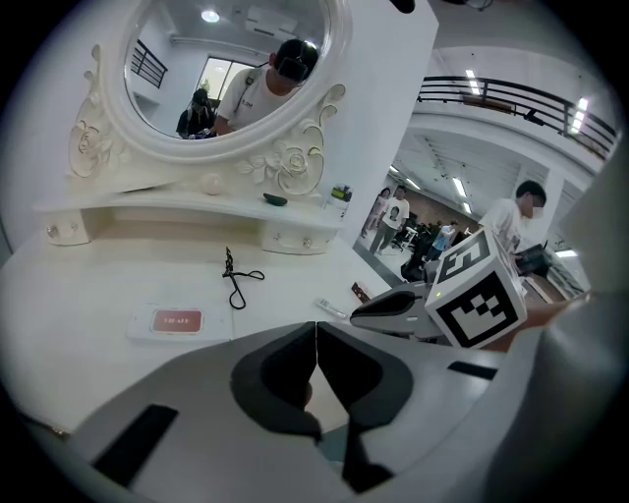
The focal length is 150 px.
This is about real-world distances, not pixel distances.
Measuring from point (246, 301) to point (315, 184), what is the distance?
324mm

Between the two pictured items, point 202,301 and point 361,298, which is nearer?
point 202,301

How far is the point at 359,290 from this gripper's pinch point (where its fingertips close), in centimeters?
19.1

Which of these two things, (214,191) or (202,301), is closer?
(202,301)

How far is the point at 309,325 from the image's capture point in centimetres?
9.8

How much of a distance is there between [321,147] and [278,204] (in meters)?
0.19

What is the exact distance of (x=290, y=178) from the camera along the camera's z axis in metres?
0.34

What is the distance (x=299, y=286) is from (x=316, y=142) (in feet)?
1.09

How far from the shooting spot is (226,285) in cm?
20.0

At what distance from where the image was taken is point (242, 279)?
22.3 centimetres

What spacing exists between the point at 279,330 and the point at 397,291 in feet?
0.55

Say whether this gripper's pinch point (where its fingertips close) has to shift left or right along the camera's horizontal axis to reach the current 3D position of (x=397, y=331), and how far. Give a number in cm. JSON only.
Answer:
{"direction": "right", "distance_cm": 7.8}

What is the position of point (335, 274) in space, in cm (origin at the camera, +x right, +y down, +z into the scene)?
(4.8, 5.5, 32.6)

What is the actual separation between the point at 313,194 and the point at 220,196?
0.23m

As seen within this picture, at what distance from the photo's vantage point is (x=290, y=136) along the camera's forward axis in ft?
0.93

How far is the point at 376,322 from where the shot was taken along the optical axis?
0.513ft

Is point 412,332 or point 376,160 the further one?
point 376,160

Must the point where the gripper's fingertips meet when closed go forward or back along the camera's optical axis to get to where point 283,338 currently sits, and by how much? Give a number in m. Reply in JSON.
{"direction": "back", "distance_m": 0.031}

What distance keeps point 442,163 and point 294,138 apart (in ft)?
14.21

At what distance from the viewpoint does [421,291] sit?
15.5 cm

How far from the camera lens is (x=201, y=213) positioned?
29.3 cm

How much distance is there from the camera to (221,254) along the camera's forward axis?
0.25m

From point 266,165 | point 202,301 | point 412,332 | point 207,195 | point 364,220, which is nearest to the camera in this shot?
point 412,332

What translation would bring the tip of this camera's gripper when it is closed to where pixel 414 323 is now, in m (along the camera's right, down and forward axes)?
(0.090, 0.019, 0.011)

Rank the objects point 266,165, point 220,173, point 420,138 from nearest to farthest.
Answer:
point 220,173 → point 266,165 → point 420,138

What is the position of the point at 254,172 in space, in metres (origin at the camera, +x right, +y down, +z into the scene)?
(-0.137, -0.178, 0.302)

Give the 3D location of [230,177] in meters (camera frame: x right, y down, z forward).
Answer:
(-0.185, -0.161, 0.284)
